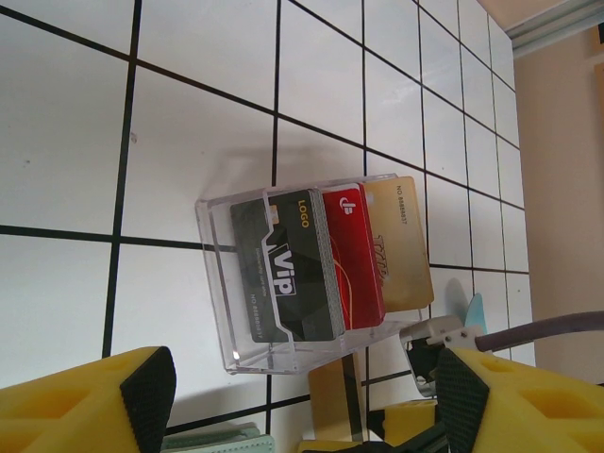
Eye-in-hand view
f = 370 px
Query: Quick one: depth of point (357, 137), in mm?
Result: 329mm.
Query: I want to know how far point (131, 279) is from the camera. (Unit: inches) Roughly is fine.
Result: 8in.
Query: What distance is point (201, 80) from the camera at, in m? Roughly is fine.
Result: 0.23m.
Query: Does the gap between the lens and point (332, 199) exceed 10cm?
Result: Yes.
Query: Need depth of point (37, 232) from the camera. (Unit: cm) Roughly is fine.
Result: 17cm.
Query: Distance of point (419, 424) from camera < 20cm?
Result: No.
